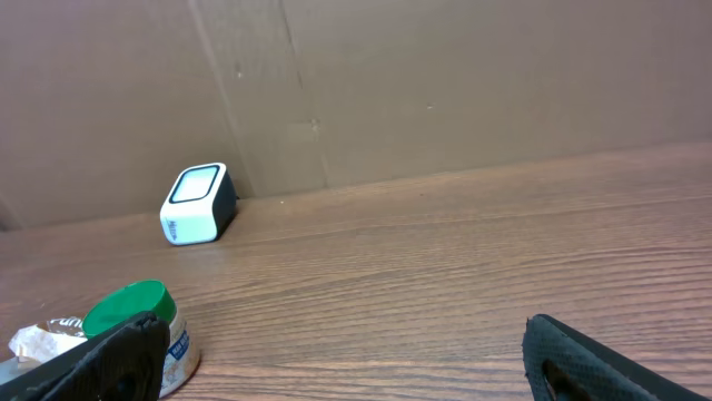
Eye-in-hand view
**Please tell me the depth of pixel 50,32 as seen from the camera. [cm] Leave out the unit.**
60.7

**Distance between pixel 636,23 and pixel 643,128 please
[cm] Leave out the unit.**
15.1

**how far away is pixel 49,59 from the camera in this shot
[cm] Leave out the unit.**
62.9

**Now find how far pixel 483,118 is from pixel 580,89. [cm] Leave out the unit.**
14.0

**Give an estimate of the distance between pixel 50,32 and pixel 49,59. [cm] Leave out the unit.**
4.8

